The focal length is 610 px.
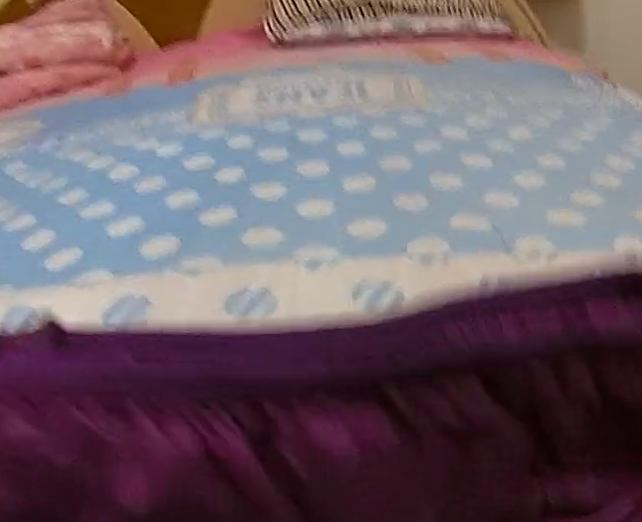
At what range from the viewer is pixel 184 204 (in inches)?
18.68

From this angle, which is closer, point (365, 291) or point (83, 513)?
point (83, 513)

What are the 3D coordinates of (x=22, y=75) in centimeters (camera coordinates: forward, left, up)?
(109.6, 58.8, 41.3)

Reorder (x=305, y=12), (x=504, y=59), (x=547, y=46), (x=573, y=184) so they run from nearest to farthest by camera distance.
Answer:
(x=573, y=184) → (x=504, y=59) → (x=305, y=12) → (x=547, y=46)

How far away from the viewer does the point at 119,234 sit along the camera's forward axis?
434 mm

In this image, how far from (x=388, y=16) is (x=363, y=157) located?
2.780 feet

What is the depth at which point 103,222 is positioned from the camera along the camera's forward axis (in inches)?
18.15

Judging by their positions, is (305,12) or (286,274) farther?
(305,12)

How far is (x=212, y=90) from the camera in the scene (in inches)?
34.84

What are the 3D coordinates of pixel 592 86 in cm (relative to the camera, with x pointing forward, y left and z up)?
(83.2, -41.2, 28.4)

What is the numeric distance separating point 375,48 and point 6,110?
726mm

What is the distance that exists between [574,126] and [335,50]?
64.2 cm

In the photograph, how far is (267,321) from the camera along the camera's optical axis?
0.31 m

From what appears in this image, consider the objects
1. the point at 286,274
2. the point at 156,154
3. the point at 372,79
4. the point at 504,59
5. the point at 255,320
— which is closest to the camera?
the point at 255,320

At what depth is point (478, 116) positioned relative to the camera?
661 millimetres

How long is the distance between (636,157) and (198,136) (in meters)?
0.45

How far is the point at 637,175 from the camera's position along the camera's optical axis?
0.49m

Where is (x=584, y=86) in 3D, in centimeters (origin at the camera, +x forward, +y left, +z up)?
(82.8, -39.6, 28.0)

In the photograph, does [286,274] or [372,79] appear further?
[372,79]

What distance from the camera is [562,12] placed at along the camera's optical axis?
1517 millimetres

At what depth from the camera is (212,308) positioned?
1.087 ft

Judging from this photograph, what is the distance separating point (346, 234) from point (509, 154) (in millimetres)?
221

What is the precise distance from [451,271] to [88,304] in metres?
0.22
